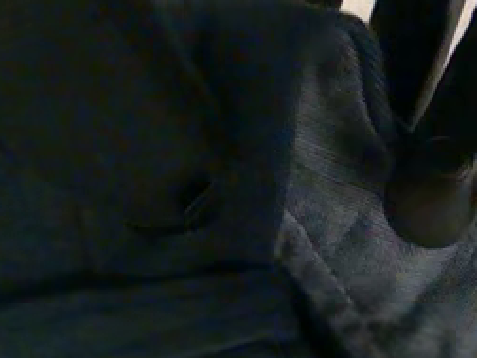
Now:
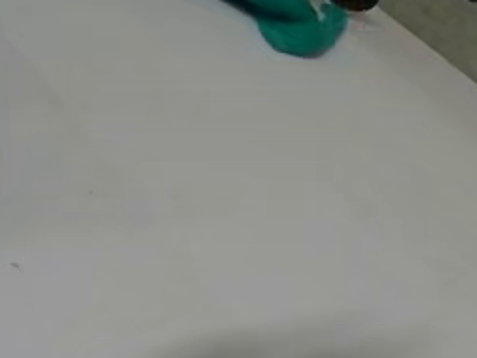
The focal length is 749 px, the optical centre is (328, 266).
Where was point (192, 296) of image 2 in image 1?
out of view
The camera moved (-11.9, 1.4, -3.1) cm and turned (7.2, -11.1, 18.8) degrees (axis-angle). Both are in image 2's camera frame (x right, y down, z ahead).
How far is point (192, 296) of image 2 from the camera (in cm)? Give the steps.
In image 1: out of view, so can't triangulate
Depth ≈ 27.0 cm
